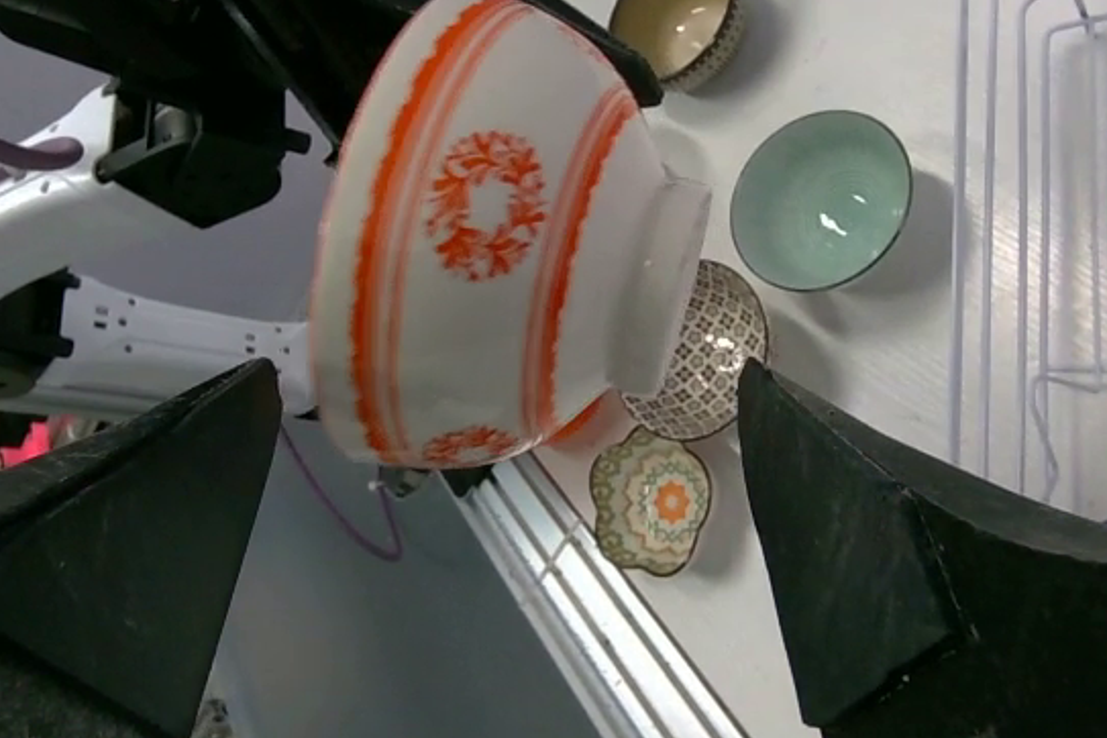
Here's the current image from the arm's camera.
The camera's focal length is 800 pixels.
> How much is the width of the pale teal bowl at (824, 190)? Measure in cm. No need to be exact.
About 11 cm.
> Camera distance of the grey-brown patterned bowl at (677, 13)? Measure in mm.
About 632 mm.
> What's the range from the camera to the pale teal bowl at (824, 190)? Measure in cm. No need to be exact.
About 51 cm.
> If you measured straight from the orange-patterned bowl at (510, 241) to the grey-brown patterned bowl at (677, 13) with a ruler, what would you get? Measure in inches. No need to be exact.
About 21 in.
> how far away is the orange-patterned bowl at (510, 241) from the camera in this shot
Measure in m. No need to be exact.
About 0.14 m.
